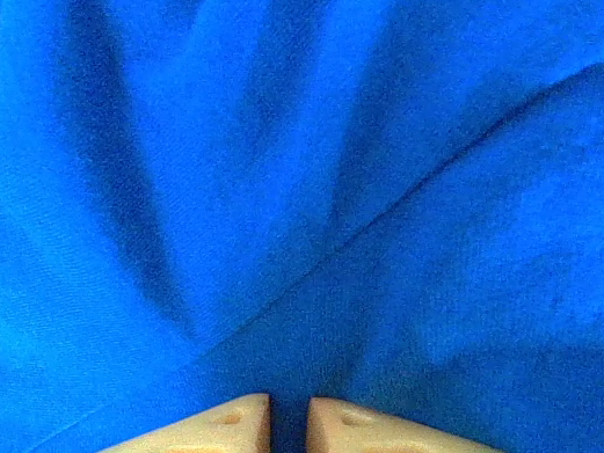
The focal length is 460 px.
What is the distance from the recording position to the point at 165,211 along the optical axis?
0.281 feet

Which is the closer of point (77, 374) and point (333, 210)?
point (333, 210)

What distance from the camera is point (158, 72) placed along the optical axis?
0.259ft

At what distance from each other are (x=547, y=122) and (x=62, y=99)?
80mm

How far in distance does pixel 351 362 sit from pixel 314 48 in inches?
2.07

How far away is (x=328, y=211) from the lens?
0.249ft

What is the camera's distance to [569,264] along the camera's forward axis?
0.063 meters

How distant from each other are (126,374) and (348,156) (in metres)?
0.068

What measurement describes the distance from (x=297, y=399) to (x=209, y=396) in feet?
0.066

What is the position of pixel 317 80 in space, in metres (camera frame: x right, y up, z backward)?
(0.002, 0.022, -0.070)

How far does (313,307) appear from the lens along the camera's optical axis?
81mm

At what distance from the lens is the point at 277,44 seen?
7.1 cm

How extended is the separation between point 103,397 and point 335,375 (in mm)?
57

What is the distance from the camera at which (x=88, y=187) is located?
0.086 meters

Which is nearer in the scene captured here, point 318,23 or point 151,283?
point 318,23

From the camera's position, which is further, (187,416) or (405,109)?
(187,416)

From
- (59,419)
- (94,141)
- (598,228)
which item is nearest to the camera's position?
(598,228)

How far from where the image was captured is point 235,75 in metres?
0.074

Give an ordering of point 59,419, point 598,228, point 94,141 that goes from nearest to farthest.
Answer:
point 598,228 → point 94,141 → point 59,419

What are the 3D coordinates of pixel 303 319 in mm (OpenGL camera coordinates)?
(0, -17, -82)

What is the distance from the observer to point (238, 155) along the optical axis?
0.079 metres

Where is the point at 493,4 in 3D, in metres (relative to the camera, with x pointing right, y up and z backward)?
(0.025, 0.029, -0.060)
